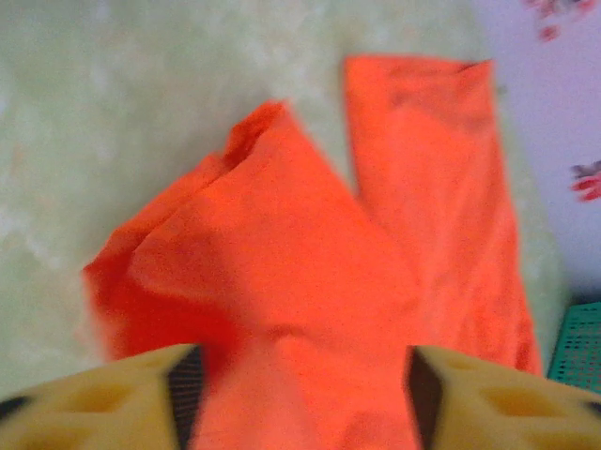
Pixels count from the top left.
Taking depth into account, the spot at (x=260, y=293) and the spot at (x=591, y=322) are 66.4 centimetres apart.
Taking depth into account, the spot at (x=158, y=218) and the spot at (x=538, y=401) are 21.0 centimetres apart.
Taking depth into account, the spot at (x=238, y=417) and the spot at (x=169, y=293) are 9.7 centimetres apart.
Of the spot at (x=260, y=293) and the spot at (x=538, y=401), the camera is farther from the spot at (x=260, y=293).
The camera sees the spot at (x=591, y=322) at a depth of 63.7 centimetres.
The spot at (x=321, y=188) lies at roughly 29.9 centimetres from the camera.
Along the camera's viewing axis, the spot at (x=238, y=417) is 24.2 centimetres out.
